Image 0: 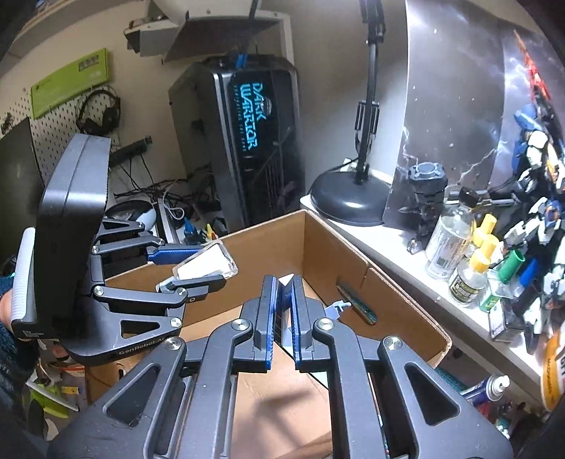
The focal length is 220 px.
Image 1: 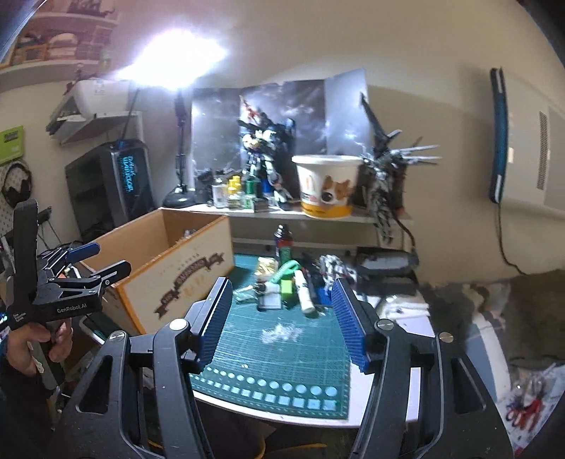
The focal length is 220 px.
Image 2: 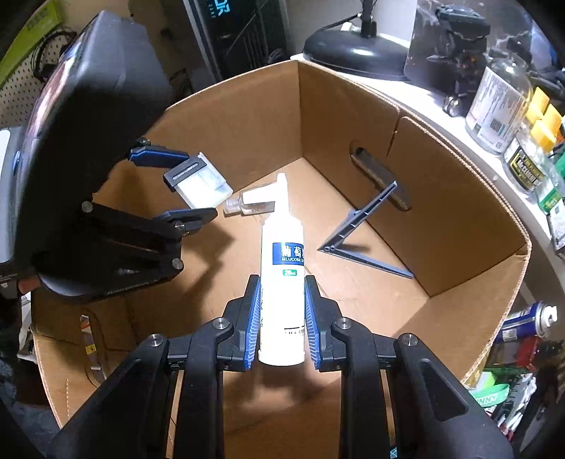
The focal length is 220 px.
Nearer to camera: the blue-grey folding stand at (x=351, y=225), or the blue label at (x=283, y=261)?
From the camera's viewpoint, the closer of the blue-grey folding stand at (x=351, y=225) and the blue label at (x=283, y=261) is the blue label.
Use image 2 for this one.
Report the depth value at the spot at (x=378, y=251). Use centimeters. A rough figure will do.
In camera coordinates, the spot at (x=378, y=251) has a depth of 23 centimeters.
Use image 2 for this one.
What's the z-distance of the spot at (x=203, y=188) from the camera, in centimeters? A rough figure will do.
The spot at (x=203, y=188) appears at a camera distance of 18 centimeters.
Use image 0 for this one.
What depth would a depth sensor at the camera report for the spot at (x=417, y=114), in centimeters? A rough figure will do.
The spot at (x=417, y=114) has a depth from the camera of 20 centimeters.
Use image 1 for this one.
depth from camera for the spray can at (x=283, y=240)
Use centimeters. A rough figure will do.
The z-distance from the camera to the spray can at (x=283, y=240) is 53 centimeters.
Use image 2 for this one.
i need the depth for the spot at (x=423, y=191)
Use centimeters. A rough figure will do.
From where the picture was taken, the spot at (x=423, y=191) is about 15 centimeters away.
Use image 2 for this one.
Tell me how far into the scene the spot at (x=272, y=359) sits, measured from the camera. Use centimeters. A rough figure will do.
The range from the camera to the spot at (x=272, y=359) is 9 centimeters.
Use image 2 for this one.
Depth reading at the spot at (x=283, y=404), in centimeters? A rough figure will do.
The distance between the lens and the spot at (x=283, y=404) is 17 centimeters.
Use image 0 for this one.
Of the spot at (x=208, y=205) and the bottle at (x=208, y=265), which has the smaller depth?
Comparing the spot at (x=208, y=205) with the bottle at (x=208, y=265), the nearer to the camera is the bottle at (x=208, y=265).
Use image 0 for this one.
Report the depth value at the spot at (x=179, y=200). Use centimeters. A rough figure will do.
The spot at (x=179, y=200) has a depth from the camera of 86 centimeters.
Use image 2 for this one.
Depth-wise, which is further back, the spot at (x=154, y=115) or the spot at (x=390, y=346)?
Between the spot at (x=154, y=115) and the spot at (x=390, y=346), the one lying at greater depth is the spot at (x=390, y=346).
